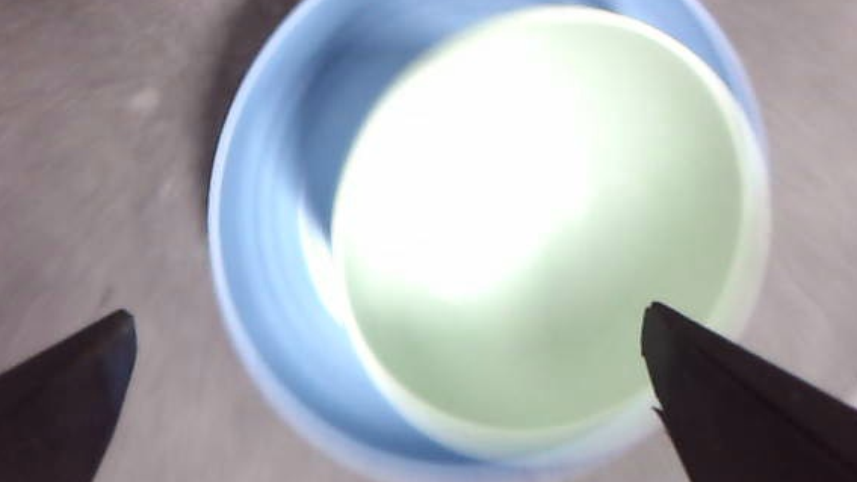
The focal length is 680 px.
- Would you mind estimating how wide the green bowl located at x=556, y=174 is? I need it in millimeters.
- 136 mm
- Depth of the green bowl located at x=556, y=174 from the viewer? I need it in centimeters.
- 26.2 cm
